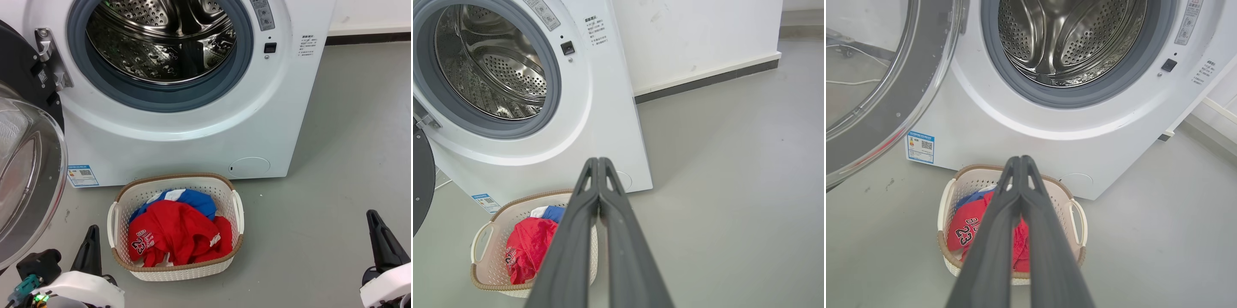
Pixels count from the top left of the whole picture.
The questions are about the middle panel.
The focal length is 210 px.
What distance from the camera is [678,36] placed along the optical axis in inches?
36.66

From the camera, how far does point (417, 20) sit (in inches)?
13.66

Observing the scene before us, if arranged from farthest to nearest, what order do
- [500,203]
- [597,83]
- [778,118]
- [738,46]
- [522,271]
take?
1. [738,46]
2. [778,118]
3. [500,203]
4. [522,271]
5. [597,83]

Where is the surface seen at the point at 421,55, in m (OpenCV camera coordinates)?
(-0.431, -0.216, 0.406)

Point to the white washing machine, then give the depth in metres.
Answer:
[596, 128], 0.505 metres

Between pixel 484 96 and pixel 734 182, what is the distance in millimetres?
899

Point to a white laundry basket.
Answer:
[481,234]

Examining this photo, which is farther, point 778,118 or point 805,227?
point 778,118

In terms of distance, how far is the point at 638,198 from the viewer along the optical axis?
0.693 m

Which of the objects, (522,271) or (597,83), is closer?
(597,83)

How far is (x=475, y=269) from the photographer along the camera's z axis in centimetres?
46.0

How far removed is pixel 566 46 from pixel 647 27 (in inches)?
25.28

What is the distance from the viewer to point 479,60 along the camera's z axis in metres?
0.751

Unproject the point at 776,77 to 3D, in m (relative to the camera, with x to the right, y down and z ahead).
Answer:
(0.702, -0.343, 1.001)

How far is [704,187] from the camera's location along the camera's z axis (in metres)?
0.673

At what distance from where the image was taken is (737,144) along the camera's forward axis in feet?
2.522

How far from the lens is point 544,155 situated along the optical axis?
566 mm

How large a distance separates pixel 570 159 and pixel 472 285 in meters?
0.496

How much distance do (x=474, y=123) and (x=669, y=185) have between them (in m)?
0.601
